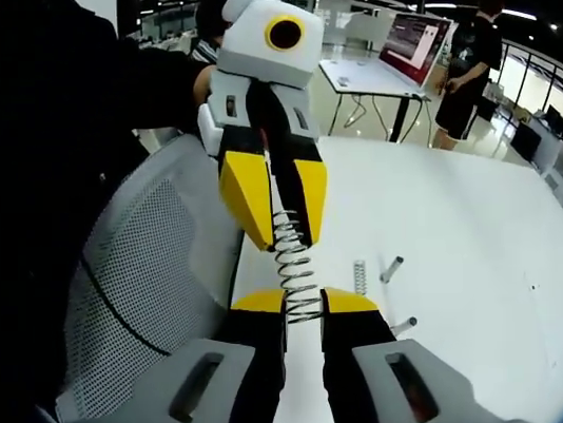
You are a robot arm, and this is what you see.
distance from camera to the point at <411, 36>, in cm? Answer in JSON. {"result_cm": 44.9}
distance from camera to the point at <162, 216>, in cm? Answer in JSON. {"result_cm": 23.6}
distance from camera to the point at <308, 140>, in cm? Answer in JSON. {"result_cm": 14.0}
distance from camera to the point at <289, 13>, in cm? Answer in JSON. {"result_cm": 10.8}
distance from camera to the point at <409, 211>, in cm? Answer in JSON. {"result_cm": 38.6}
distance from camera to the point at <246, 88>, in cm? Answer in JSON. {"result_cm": 14.1}
